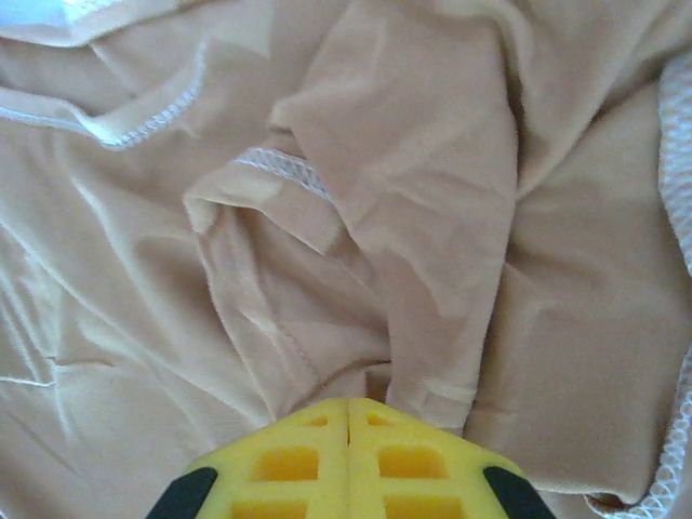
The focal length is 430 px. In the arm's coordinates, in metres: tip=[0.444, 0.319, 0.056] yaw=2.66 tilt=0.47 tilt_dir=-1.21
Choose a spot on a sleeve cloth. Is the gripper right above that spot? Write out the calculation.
Sleeve cloth: at (431, 163)
Going straight down, the gripper lands at: (377, 379)
Error right in the picture ≈ 0.012 m
Error up in the picture ≈ 0.056 m
Picture right, in the arm's axes = (cos(yaw), sin(yaw)) = (cos(2.66), sin(2.66)) = (-0.886, 0.463)
Picture up, in the arm's axes = (-sin(yaw), cos(yaw)) = (-0.463, -0.886)
Move = error right · picture right + error up · picture up = 0.012 · (-0.886, 0.463) + 0.056 · (-0.463, -0.886) = (-0.037, -0.044) m
New position = tip + move = (0.444, 0.319) + (-0.037, -0.044) = (0.407, 0.275) m
Distance to move = √((-0.037)² + (-0.044)²) = 0.057 m
Lined up (within 0.02 m)? 0.057 ≥ 0.02, so no
